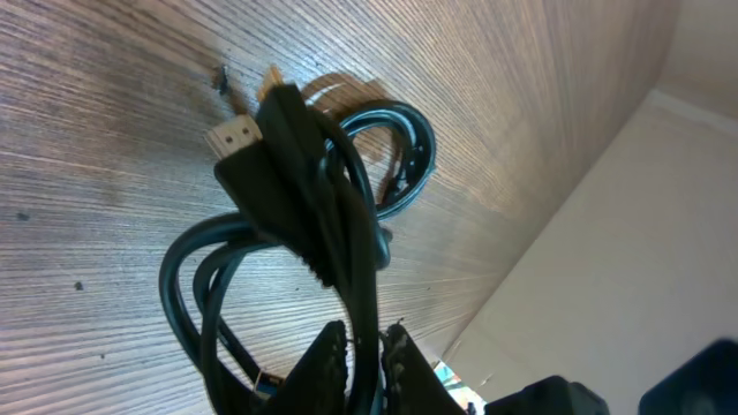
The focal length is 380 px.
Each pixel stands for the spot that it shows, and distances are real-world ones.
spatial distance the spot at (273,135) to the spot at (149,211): 0.073 meters
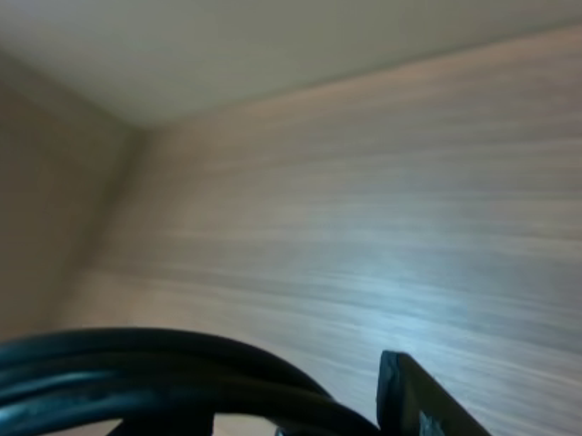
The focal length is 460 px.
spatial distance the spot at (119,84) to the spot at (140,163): 0.155 meters
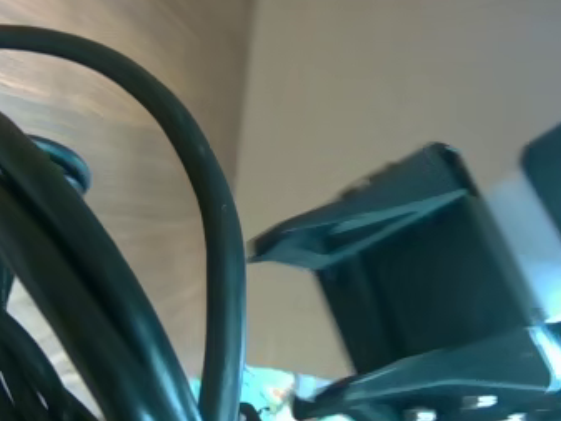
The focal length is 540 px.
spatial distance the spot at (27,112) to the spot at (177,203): 0.338 meters
